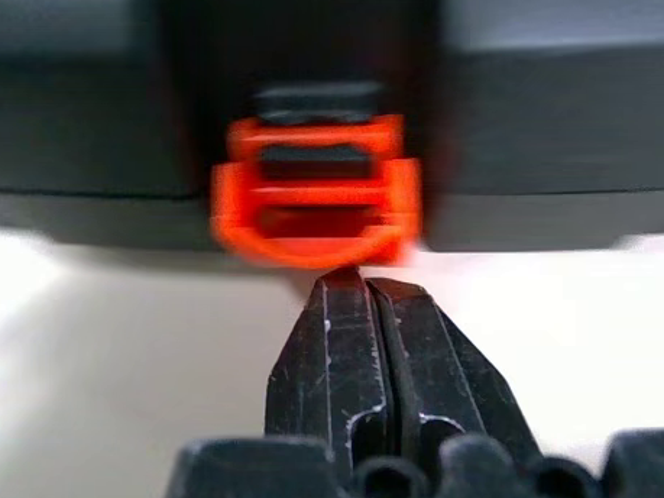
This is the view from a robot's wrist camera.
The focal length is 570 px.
Q1. How much farther from the viewer is the spot at pixel [508, 245] than the spot at pixel [467, 146]?
A1. 0.9 in

Q2. Estimate the distance from the camera to the spot at pixel [562, 226].
A2. 3.4 in

Q3. Depth to the spot at pixel [226, 214], please.
A3. 2.8 in

